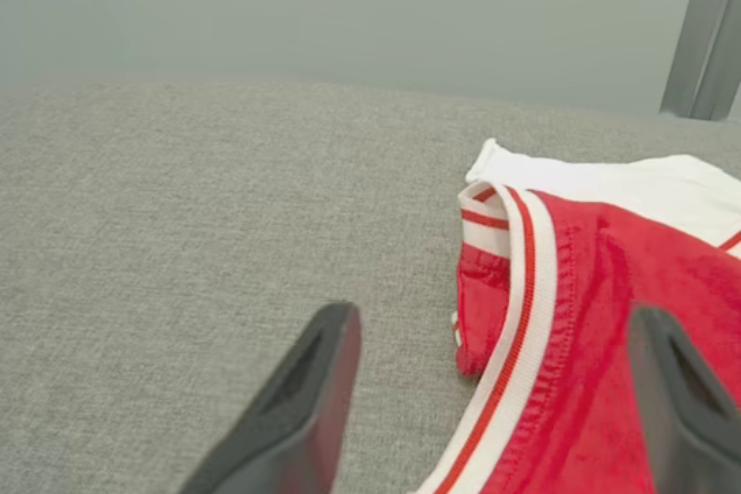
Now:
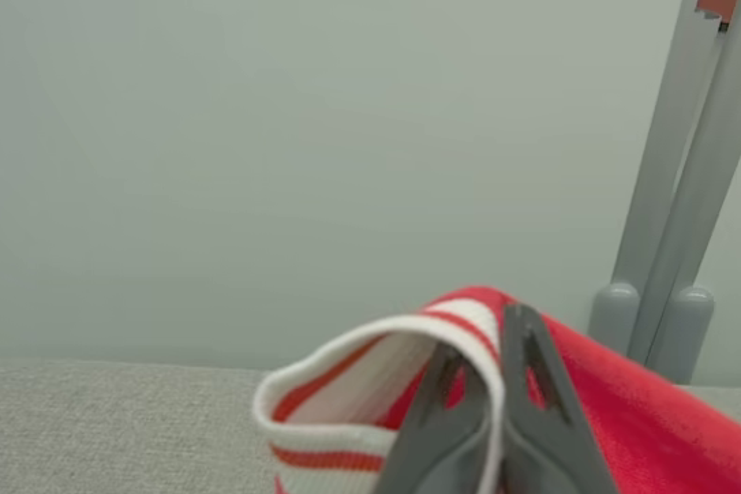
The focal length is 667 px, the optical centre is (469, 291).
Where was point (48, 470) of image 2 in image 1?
[301, 95]
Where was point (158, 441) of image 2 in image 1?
[360, 91]
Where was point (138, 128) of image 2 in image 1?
out of view
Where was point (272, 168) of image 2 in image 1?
out of view
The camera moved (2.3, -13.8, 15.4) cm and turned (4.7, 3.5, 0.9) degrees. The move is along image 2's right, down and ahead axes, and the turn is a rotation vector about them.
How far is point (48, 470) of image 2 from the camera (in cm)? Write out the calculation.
Match in image 1: (301, 95)
Lens distortion: small
With the camera's turn undone = (301, 95) rotated by (-4.7, -3.5, -0.9) degrees = (258, 153)
Disparity in y = 153 - 470 = -317 px
Pixels from centre = 153 - 291 = -138 px
Depth = (focal length × move down - pixels from centre × move ahead) / disparity = (667 × (-13.8) - (-138) × 15.4) / (-317) = (-9204.6 - (-2125.2)) / (-317) = -7079.4 / (-317) = 22.3 cm
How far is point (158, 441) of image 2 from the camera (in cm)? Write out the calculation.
Match in image 1: (360, 91)
Lens distortion: small
With the camera's turn undone = (360, 91) rotated by (-4.7, -3.5, -0.9) degrees = (318, 149)
Disparity in y = 149 - 441 = -292 px
Pixels from centre = 149 - 291 = -142 px
Depth = (focal length × move down - pixels from centre × move ahead) / disparity = (667 × (-13.8) - (-142) × 15.4) / (-292) = (-9204.6 - (-2186.8)) / (-292) = -7017.8 / (-292) = 24.0 cm
